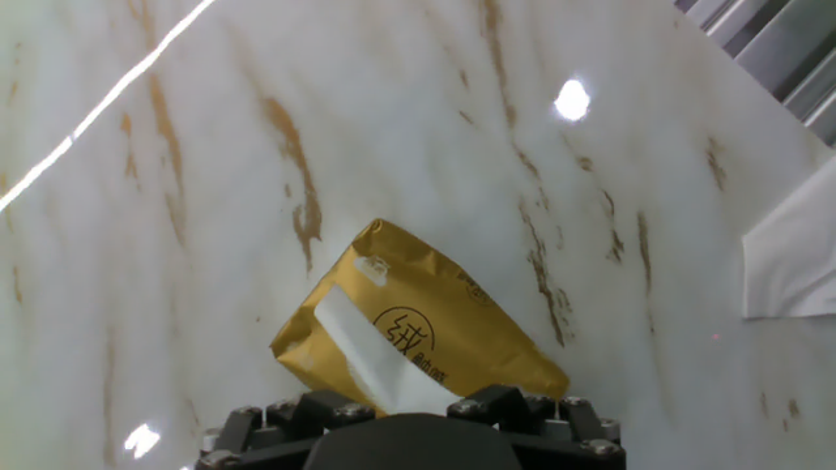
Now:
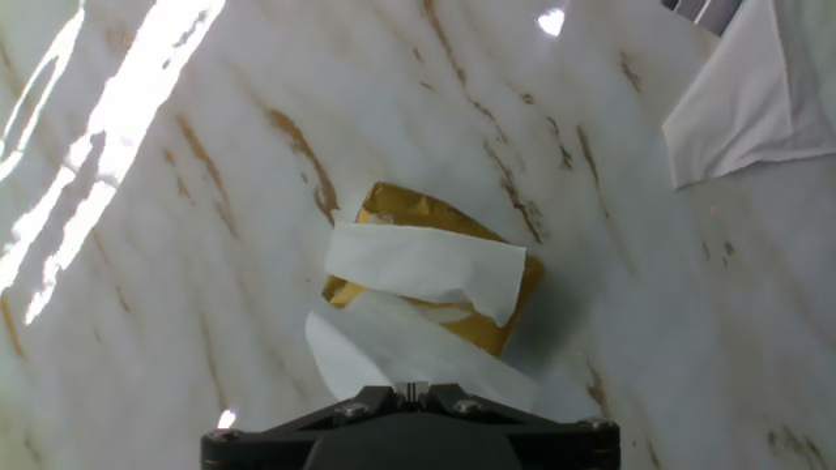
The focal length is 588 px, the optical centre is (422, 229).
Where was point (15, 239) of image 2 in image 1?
out of view
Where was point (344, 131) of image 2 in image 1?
[351, 146]
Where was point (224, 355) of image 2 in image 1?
[124, 391]
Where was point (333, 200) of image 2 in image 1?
[316, 227]
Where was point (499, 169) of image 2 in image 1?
[531, 239]
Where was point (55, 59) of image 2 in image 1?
out of view
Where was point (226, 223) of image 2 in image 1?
[174, 224]
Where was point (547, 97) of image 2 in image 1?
[610, 167]
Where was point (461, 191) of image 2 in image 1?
[478, 255]
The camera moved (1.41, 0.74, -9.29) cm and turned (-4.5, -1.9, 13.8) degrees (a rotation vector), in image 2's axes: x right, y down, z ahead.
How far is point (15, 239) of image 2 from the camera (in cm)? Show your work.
Match in image 1: out of view, so can't triangulate
Depth by eye ≈ 45.5 cm
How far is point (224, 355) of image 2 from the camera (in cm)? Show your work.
Match in image 1: (124, 391)
Lens distortion: small
With the camera's turn undone = (124, 391) rotated by (4.5, 1.9, -13.8) degrees = (194, 402)
Parallax in y = 402 - 355 = 47 px
Pixels from centre = 402 - 229 = 173 px
Depth = (focal length × move down - pixels from centre × move ahead) / parallax = (588 × 0.74 - 173 × (-9.29)) / 47 = (435.12 - (-1607.17)) / 47 = 2042.29 / 47 = 43.5 cm
